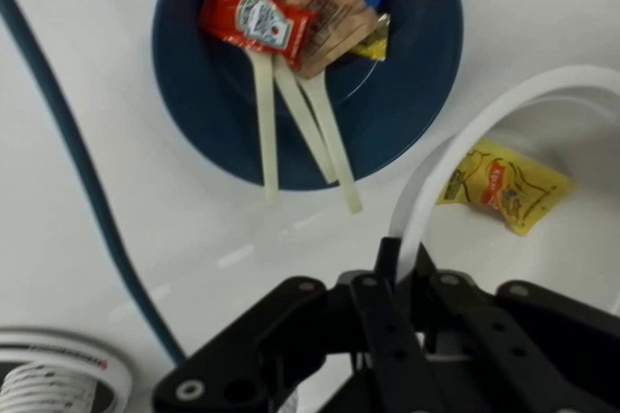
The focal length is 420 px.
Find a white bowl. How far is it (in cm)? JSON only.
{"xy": [583, 258], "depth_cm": 20.6}
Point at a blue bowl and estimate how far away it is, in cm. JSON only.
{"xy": [405, 121], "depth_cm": 29.1}
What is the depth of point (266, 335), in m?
0.100
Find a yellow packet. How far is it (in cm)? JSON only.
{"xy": [506, 186], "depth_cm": 20.5}
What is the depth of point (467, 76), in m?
0.336
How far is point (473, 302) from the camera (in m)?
0.113
